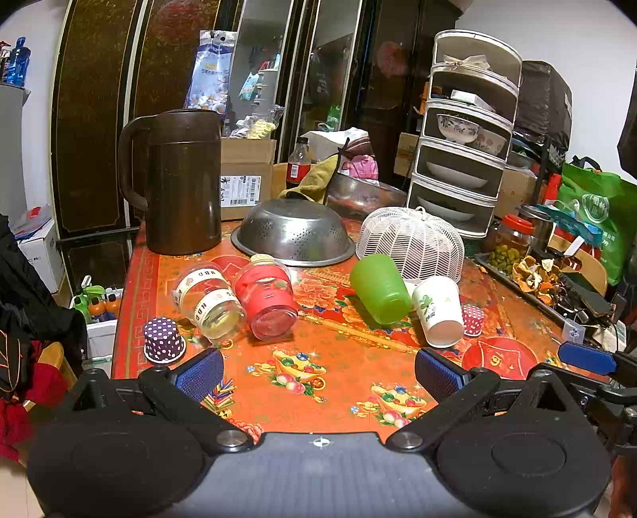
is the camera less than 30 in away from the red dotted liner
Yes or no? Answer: yes
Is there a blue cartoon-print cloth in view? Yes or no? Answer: no
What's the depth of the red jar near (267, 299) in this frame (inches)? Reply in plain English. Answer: I'd say 12.1 in.
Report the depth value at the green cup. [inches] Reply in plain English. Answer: 14.5 in, roughly.
